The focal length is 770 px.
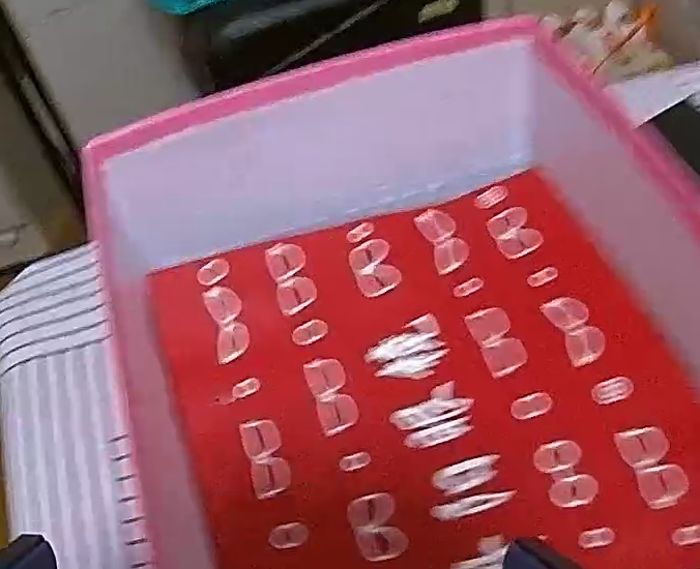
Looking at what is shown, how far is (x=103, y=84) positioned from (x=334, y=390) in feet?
2.841

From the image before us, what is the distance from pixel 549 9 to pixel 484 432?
1.080 metres

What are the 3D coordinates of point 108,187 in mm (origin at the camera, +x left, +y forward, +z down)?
(103, 320, -43)

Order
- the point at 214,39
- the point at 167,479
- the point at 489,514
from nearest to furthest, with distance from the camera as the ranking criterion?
the point at 167,479
the point at 489,514
the point at 214,39

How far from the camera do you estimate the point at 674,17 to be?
114.8 centimetres

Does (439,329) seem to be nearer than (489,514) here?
No

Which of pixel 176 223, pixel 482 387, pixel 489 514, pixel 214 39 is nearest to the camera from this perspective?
pixel 489 514

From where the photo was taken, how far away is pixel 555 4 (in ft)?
3.956

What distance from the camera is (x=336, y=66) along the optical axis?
32.2 cm

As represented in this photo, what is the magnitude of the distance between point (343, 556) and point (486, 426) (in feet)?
0.257

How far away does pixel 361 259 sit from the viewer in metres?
0.365

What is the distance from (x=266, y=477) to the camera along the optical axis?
0.303 meters

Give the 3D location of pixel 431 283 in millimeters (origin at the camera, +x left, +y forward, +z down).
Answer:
(-38, 356, -1)

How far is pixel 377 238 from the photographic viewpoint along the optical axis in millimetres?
372

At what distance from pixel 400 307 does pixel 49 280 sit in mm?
201

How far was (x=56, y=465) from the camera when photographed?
335 mm

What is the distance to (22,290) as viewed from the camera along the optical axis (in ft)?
1.345

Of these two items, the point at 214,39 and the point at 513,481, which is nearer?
the point at 513,481

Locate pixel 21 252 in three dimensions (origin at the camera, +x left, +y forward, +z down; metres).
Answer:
(0.601, 1.334, -0.068)

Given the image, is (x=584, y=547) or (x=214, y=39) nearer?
(x=584, y=547)

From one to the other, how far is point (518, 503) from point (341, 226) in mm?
159

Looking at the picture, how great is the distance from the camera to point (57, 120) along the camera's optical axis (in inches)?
42.28

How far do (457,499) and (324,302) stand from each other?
0.111 metres
